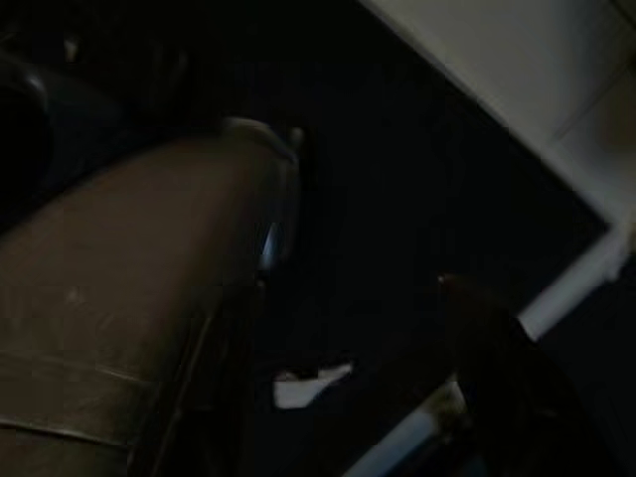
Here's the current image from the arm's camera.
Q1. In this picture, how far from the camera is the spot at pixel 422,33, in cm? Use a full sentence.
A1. From where the picture was taken, the spot at pixel 422,33 is about 50.1 centimetres away.

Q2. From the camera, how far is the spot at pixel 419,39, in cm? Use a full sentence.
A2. Along the camera's viewing axis, the spot at pixel 419,39 is 50.4 centimetres out.

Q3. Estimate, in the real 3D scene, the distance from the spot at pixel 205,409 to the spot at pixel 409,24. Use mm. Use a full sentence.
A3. The real-world distance between the spot at pixel 205,409 and the spot at pixel 409,24 is approximately 538 millimetres.

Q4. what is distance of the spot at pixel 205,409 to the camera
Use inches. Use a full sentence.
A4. The z-distance from the camera to the spot at pixel 205,409 is 2.6 inches.

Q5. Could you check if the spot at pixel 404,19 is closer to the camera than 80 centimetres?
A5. yes

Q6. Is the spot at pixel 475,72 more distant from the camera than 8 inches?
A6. yes

